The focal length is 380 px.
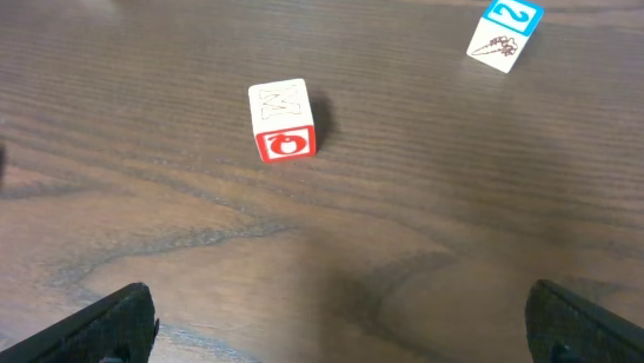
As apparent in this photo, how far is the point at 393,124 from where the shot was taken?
0.222 metres

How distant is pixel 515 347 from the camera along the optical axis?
0.168 m

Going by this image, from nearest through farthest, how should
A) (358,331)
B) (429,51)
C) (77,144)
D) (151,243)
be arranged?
(358,331) → (151,243) → (77,144) → (429,51)

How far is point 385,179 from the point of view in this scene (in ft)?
0.676

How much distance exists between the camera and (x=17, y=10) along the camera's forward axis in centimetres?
27.3

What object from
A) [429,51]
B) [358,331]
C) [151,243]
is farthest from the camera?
[429,51]

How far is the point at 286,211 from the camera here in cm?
19.9

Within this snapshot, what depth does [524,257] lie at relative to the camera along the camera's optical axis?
18.5cm

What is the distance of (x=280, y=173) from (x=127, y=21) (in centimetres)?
16.5

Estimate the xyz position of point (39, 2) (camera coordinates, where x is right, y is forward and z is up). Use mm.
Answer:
(-203, 275, 128)

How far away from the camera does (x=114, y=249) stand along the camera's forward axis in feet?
0.634

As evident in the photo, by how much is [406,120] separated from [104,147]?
175 mm

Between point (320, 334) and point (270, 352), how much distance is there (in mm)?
24

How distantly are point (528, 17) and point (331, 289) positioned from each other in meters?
0.191

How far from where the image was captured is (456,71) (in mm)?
238

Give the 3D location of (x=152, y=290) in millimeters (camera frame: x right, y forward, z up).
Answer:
(-80, 184, -51)

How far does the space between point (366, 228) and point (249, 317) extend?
7.0cm

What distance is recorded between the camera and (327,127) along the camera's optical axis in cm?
22.1

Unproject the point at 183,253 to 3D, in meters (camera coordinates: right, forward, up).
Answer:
(-0.068, 0.191, -0.036)

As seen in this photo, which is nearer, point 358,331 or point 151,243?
point 358,331

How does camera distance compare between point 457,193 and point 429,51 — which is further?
point 429,51

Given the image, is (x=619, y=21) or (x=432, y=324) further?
(x=619, y=21)

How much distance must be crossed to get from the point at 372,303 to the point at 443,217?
0.057 meters
